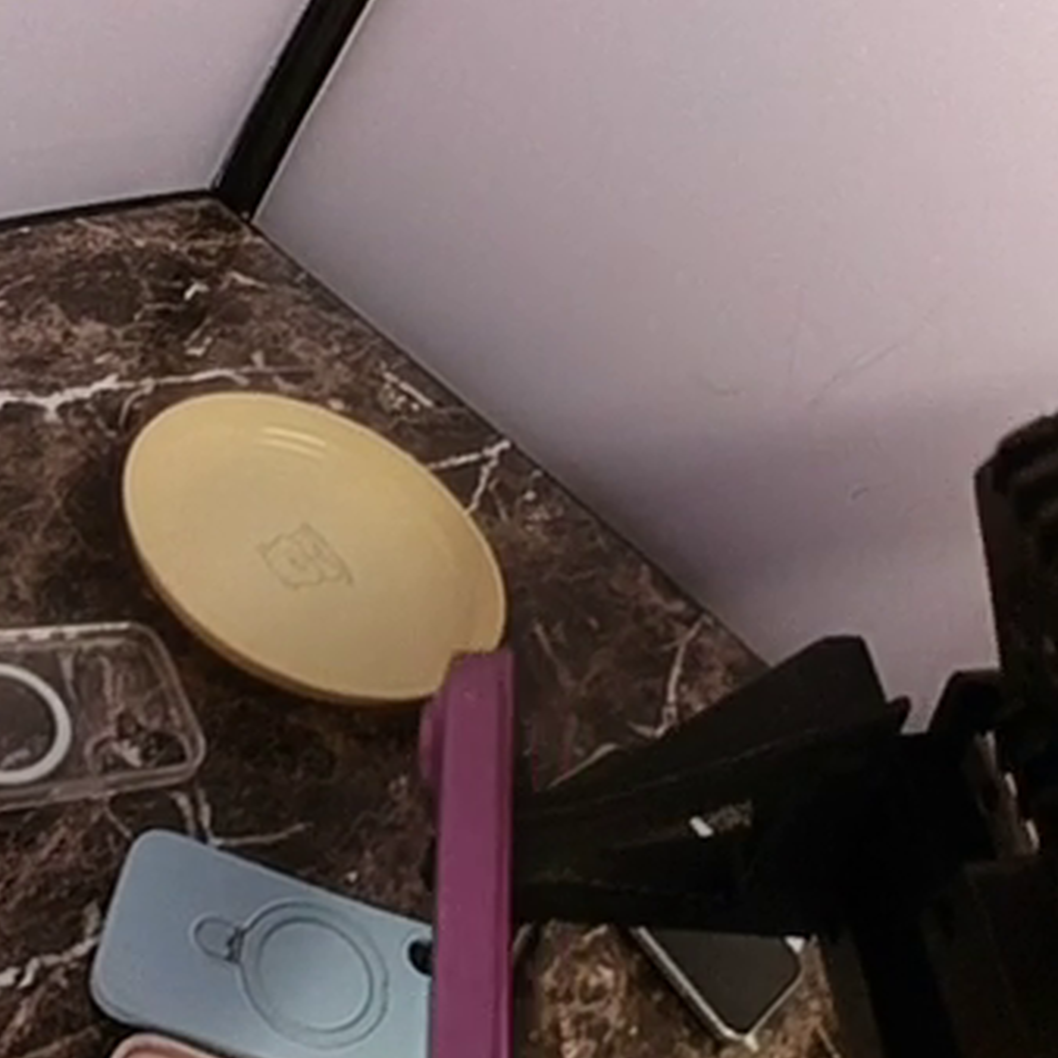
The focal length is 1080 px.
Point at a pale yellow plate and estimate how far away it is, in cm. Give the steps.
Pixel: (317, 558)
Opposite edges: (129, 460), (496, 643)
Apparent size = √((496 − 129)² + (643 − 460)²) = 410 px
Physical size ≈ 19.5 cm
Distance = focal length × physical size / apparent size = 1080 × 19.5 / 410 = 51.4 cm
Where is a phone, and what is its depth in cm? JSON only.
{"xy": [233, 959], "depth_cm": 34.4}
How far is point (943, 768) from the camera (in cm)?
17.5
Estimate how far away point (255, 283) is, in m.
0.69
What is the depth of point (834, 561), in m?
0.73
